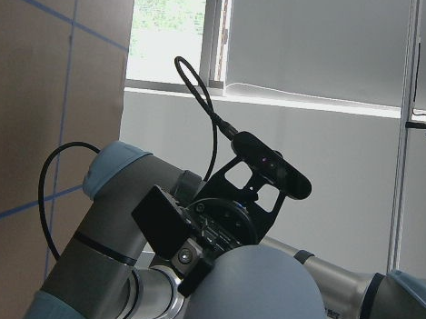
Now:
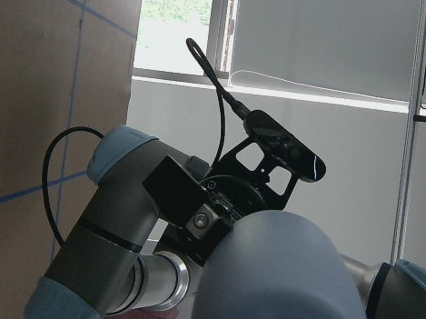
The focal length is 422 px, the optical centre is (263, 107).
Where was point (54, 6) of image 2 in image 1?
[43, 23]
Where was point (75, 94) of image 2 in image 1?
[67, 110]
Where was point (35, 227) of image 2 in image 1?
[28, 244]
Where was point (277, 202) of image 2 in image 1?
[265, 219]
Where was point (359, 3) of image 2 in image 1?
[350, 10]
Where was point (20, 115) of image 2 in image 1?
[10, 133]
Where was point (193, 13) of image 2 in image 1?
[188, 22]
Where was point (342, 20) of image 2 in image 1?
[335, 28]
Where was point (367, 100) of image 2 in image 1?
[361, 106]
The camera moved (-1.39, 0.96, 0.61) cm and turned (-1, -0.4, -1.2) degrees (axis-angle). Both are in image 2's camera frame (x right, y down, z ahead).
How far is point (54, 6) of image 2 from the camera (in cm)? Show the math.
Same point in image 1: (43, 23)
Lens distortion: small
Corrected for the turn = (43, 23) rotated by (1, 0.4, 1.2) degrees = (48, 11)
Disparity in x = 48 - 54 = -6 px, too small to triangulate
Depth ≈ 83.7 cm
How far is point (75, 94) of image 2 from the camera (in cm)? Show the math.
Same point in image 1: (67, 110)
Lens distortion: small
Corrected for the turn = (67, 110) rotated by (1, 0.4, 1.2) degrees = (71, 99)
Disparity in y = 99 - 94 = 5 px, too small to triangulate
Depth ≈ 98.3 cm
